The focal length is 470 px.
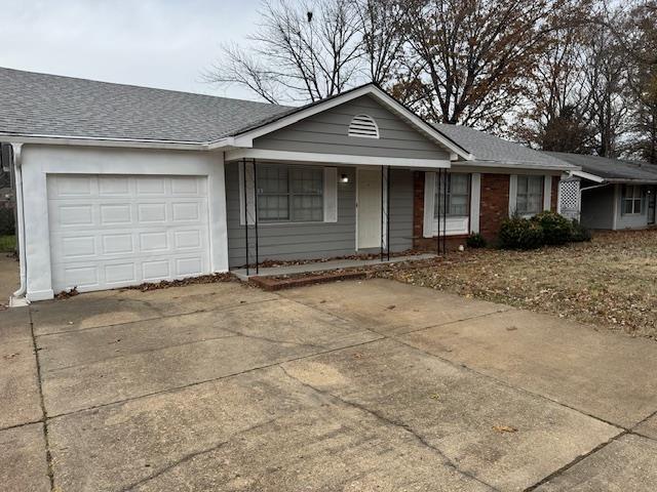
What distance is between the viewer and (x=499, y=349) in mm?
5152

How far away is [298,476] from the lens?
2795mm

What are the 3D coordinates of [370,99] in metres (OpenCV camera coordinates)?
(0.89, -3.13, 10.10)

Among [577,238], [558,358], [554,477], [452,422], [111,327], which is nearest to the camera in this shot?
[554,477]

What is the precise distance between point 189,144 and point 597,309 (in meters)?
7.19

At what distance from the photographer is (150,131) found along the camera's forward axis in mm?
8648

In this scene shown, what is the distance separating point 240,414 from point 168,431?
0.53m

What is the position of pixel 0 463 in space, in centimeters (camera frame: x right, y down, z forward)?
(-202, 134, 291)

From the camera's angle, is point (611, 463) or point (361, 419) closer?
point (611, 463)

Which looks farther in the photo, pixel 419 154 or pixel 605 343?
pixel 419 154

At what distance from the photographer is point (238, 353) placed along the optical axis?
198 inches

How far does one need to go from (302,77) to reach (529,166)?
1640 cm

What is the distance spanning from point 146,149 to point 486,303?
6.28m

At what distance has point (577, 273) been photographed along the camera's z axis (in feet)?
30.7

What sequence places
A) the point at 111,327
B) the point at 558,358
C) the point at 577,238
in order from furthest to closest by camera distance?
the point at 577,238 → the point at 111,327 → the point at 558,358

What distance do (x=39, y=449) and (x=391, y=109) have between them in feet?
29.5

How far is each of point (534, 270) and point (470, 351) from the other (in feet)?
18.1

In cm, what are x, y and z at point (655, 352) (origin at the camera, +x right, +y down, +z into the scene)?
(347, 113, 501)

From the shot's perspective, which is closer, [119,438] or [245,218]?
[119,438]

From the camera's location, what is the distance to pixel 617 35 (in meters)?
21.9

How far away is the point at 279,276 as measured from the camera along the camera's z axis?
9.00 metres

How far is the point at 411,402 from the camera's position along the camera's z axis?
3.81 m

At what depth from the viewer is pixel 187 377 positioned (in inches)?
171
